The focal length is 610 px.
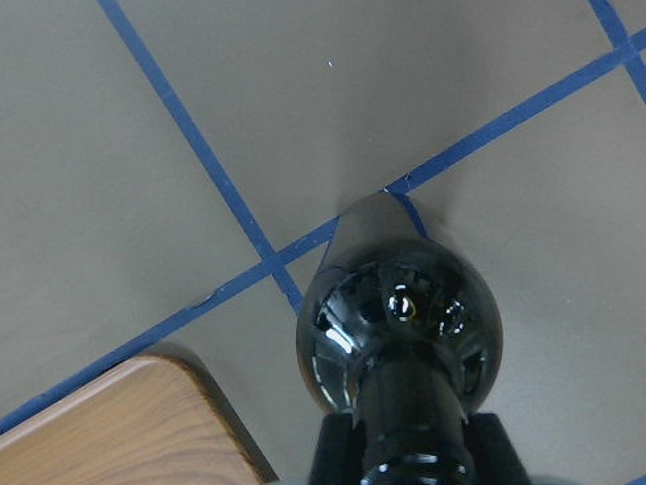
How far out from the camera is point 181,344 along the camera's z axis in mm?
410

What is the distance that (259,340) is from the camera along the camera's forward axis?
0.400 metres

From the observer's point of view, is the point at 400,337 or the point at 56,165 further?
the point at 56,165

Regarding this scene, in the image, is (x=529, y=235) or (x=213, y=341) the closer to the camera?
(x=529, y=235)

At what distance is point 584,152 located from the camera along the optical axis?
34.1 cm

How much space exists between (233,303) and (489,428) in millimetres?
269

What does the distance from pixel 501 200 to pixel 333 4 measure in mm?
150

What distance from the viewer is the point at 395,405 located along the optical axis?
144 mm

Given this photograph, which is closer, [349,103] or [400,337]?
[400,337]

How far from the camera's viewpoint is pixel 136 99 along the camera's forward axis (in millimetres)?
382

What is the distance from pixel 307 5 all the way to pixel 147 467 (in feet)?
1.049

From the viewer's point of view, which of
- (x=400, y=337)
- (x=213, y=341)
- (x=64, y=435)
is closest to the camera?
(x=400, y=337)

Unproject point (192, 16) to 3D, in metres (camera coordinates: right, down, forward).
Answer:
(-0.078, -0.134, 0.365)

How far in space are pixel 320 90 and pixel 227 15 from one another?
0.070m

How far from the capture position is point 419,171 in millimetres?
360

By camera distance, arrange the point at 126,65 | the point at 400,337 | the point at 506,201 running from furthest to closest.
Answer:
the point at 126,65
the point at 506,201
the point at 400,337

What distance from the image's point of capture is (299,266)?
1.264 ft

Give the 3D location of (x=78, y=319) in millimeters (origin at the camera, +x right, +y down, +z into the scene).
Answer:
(-161, 51, 419)

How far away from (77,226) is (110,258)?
0.029m

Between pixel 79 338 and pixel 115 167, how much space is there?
12.0 cm

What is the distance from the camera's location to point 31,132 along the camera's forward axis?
398 mm

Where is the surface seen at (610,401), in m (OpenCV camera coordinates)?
(0.177, 0.098, 0.368)

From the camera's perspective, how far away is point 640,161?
0.337 metres
